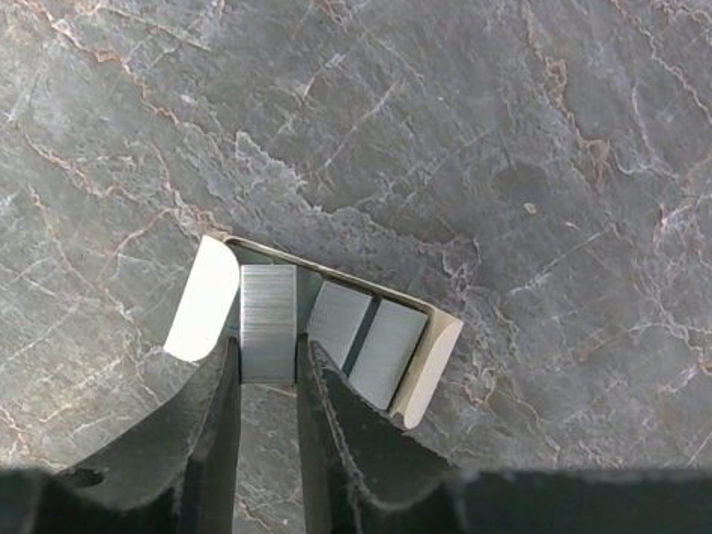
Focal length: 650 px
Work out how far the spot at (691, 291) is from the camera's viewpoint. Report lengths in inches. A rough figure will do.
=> 7
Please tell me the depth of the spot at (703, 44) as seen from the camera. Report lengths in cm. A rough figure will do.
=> 18
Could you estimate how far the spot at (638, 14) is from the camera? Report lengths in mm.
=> 172
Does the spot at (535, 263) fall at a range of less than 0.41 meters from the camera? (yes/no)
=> yes
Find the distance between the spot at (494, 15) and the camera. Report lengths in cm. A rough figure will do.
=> 16
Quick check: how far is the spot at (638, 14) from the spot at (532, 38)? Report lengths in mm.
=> 28
